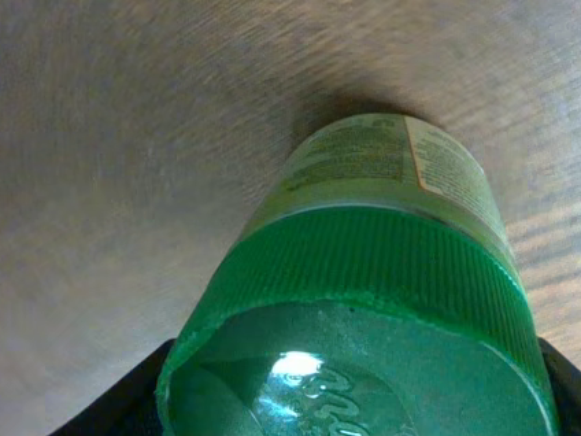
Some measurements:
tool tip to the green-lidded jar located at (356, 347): 34 millimeters
